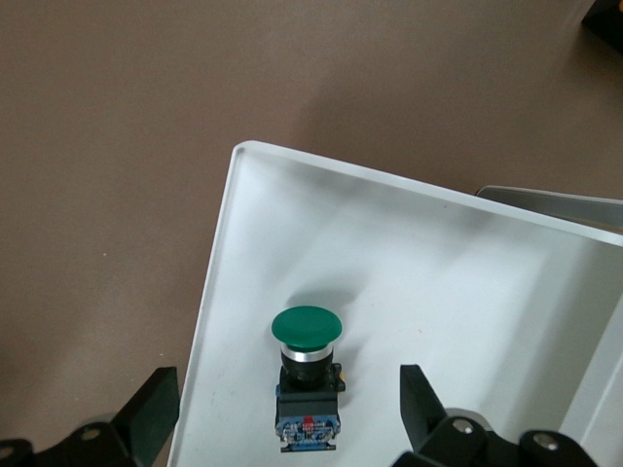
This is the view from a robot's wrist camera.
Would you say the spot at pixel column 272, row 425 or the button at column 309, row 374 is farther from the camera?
the spot at pixel column 272, row 425

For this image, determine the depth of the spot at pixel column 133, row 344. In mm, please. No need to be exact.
313 millimetres

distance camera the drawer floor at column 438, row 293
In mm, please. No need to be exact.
229 millimetres

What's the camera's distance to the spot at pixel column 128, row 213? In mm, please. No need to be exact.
287 millimetres

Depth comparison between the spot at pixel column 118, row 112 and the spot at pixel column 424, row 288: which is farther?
the spot at pixel column 118, row 112

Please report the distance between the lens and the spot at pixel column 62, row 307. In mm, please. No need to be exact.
302 millimetres

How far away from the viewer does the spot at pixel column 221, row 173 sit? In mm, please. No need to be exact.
285 millimetres

